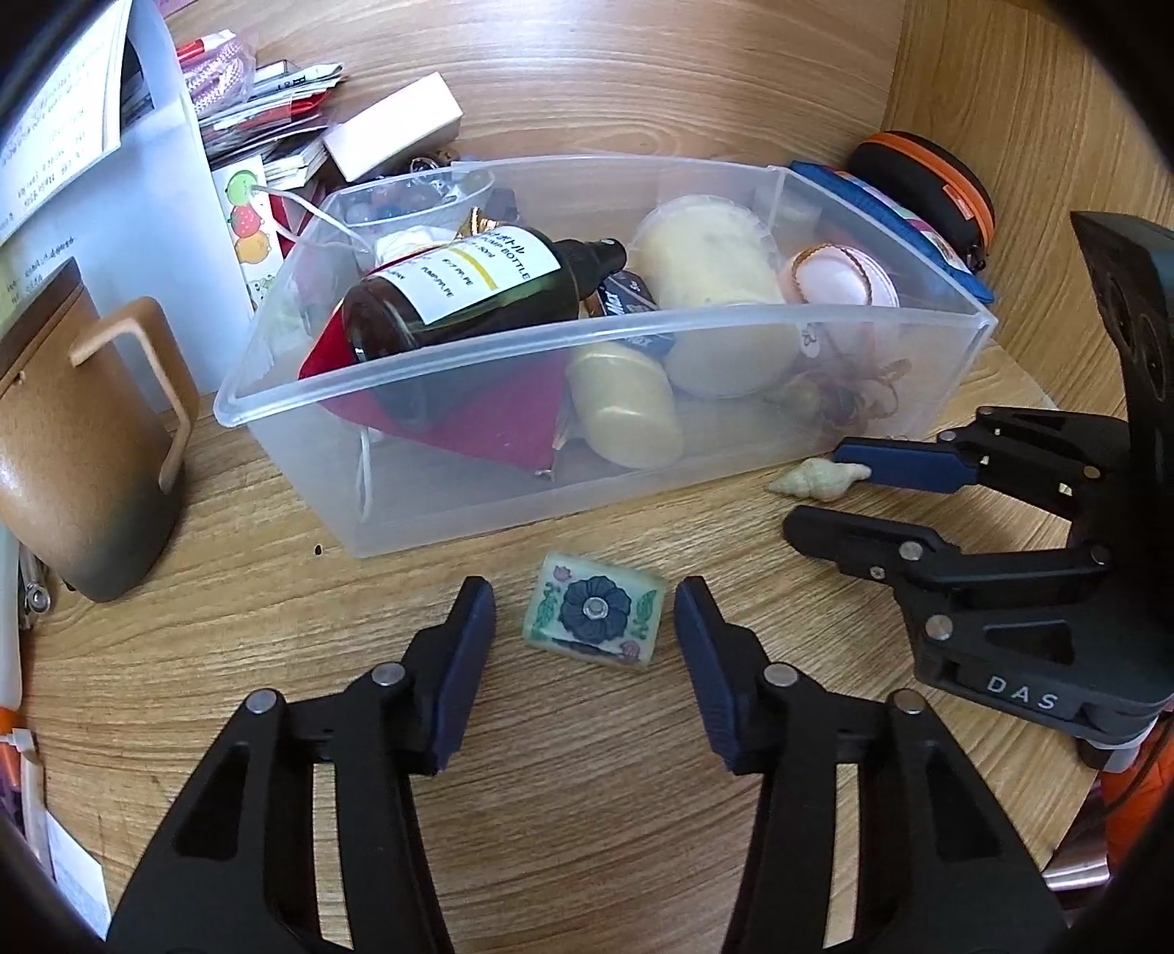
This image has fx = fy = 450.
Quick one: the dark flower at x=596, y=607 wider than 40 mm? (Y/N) N.
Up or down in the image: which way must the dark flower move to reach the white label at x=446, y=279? Up.
